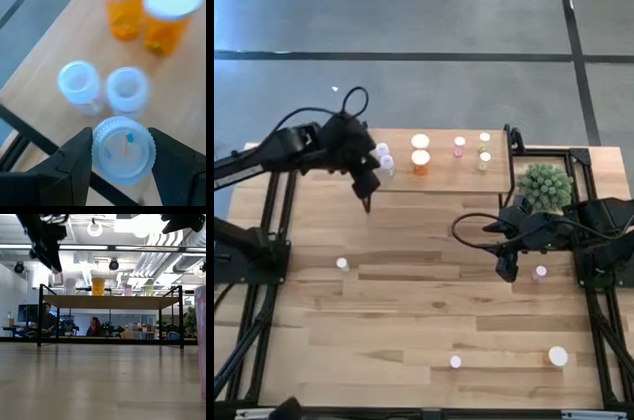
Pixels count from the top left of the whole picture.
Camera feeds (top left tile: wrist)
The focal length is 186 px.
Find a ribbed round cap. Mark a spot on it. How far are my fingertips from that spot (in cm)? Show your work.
Where the fingertips would meet: pixel (123, 137), depth ≈ 11.0 cm
Ribbed round cap: pixel (99, 150), depth ≈ 9.3 cm
Forward = object depth − fingertip depth = 9.3 − 11.0 = -1.7 cm
Right of the fingertips ≈ -1.4 cm
Down from the fingertips ≈ 0.4 cm
Total distance = √(forward² + right² + down²) = √((-1.7)² + (-1.4)² + 0.4²) = 2.2 cm
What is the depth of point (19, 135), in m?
0.348
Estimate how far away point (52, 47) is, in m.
0.228
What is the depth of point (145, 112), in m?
0.194
